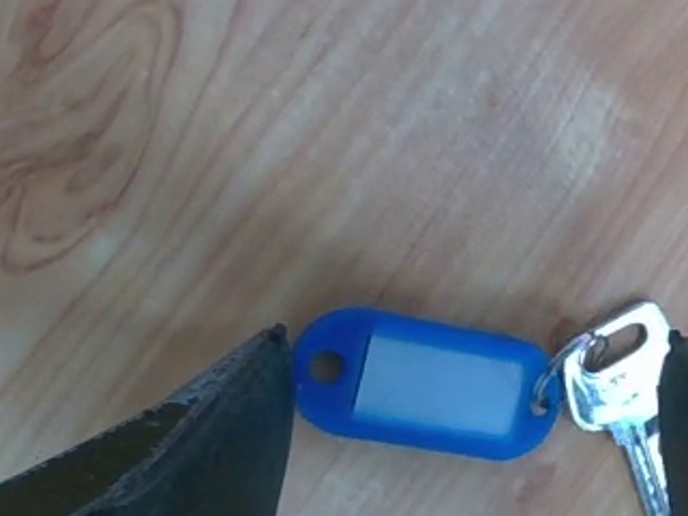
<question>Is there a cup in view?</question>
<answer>No, there is no cup in view.</answer>
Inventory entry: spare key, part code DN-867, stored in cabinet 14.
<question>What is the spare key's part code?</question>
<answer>DN-867</answer>
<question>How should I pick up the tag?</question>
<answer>Grip it gently by its long edges.</answer>
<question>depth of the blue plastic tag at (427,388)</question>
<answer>From where the picture was taken, the blue plastic tag at (427,388) is about 0.158 meters away.</answer>
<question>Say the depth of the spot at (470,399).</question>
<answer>From where the picture was taken, the spot at (470,399) is about 0.159 meters away.</answer>
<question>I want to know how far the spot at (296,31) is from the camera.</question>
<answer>The camera is separated from the spot at (296,31) by 0.148 meters.</answer>
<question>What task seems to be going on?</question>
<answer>The gripper seems to be about to pick up a key with its tag.</answer>
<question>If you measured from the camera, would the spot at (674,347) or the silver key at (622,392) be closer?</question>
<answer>Of the spot at (674,347) and the silver key at (622,392), the camera is closer to the spot at (674,347).</answer>
